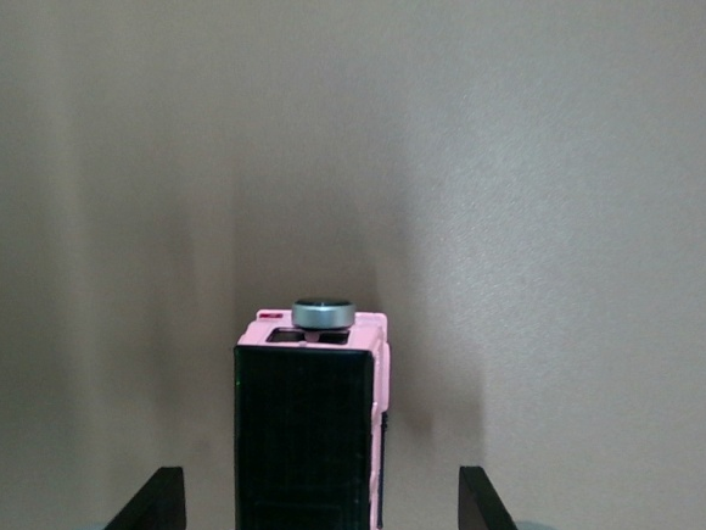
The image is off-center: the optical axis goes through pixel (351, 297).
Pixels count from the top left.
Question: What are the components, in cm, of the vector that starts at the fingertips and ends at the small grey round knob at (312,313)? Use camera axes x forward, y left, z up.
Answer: (-1.2, 0.2, 5.7)

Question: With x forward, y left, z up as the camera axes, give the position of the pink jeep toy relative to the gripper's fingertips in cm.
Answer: (-2.7, 0.1, 4.3)

